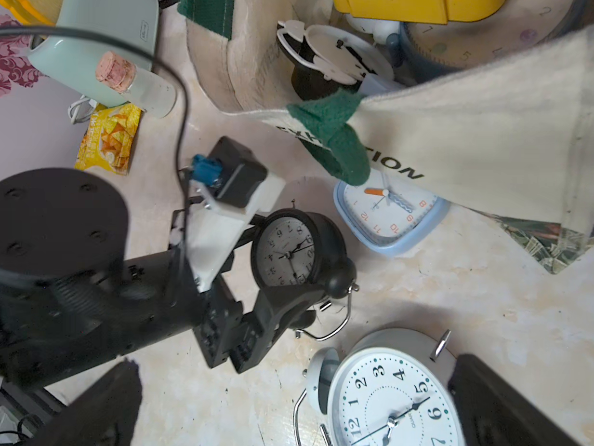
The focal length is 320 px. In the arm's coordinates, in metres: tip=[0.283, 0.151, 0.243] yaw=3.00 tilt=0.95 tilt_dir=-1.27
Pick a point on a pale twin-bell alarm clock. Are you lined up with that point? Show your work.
Pale twin-bell alarm clock: pixel (380, 393)
Going straight down, the gripper lands at: (431, 345)
Error right in the picture ≈ -0.040 m
Error up in the picture ≈ -0.033 m
Picture right, in the arm's axes = (cos(yaw), sin(yaw)) = (cos(3.00), sin(3.00)) = (-0.990, 0.141)
Picture up, in the arm's axes = (-sin(yaw), cos(yaw)) = (-0.141, -0.990)
Move = error right × picture right + error up × picture up = -0.040 × (-0.990, 0.141) + (-0.033) × (-0.141, -0.990) = (0.044, 0.027) m
Target = tip + move = (0.283, 0.151) + (0.044, 0.027) = (0.327, 0.178) m
Distance to move = √(0.044² + 0.027²) = 0.052 m
Lined up (within 0.02 m)? 0.052 ≥ 0.02, so no
